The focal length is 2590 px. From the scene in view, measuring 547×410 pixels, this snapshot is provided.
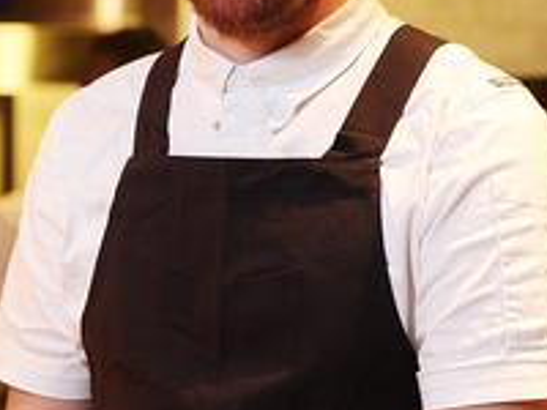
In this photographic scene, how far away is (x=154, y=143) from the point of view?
249 centimetres

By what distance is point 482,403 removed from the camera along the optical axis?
88.8 inches

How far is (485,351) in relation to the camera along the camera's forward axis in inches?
88.6

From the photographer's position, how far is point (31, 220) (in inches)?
102

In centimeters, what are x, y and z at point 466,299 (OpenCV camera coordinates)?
(17, 8, 227)

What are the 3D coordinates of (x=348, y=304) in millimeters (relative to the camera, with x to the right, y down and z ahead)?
(67, 90, 2344)

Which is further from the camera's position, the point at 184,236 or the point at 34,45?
the point at 34,45

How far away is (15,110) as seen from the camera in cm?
984

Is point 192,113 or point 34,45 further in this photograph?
point 34,45

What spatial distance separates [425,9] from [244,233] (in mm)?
3667

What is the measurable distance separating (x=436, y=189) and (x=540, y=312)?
149 mm

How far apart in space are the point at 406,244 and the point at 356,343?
0.32 feet

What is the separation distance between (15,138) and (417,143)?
743 centimetres

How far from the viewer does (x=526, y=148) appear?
2.32 m

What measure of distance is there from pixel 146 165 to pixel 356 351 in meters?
0.30

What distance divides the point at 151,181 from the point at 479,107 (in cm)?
33

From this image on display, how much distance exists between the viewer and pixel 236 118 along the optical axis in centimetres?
244

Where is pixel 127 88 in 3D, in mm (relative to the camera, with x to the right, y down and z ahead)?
(-145, -116, 2580)

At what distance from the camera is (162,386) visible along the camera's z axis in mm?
2411

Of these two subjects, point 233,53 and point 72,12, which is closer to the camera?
point 233,53

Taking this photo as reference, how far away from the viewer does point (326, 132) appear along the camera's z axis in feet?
7.88
